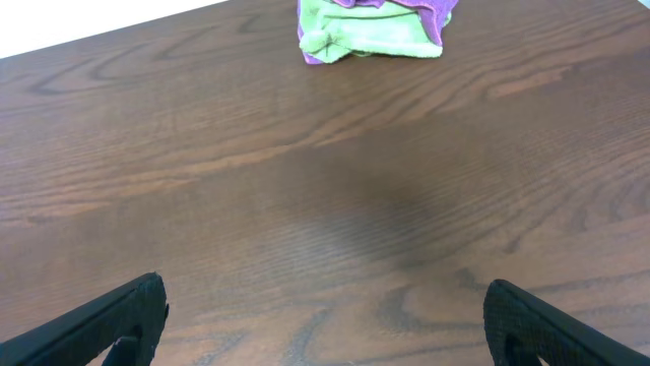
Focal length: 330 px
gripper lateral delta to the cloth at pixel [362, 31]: right by 5cm
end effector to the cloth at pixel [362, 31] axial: 38cm
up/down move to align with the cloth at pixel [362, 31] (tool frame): up by 7cm
